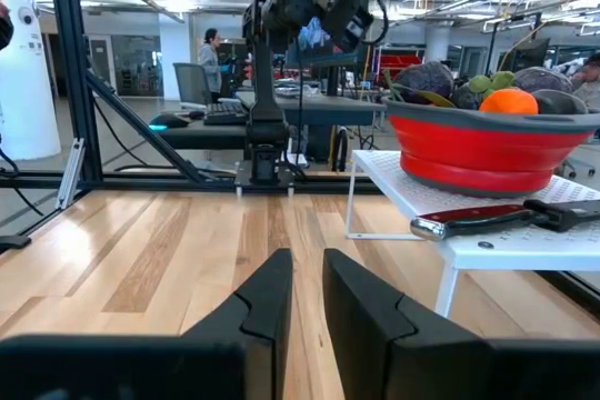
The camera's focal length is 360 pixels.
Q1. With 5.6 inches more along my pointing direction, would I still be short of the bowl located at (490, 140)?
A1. Yes.

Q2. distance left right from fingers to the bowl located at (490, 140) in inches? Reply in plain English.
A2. 6.5 inches to the right to line up with the bowl located at (490, 140).

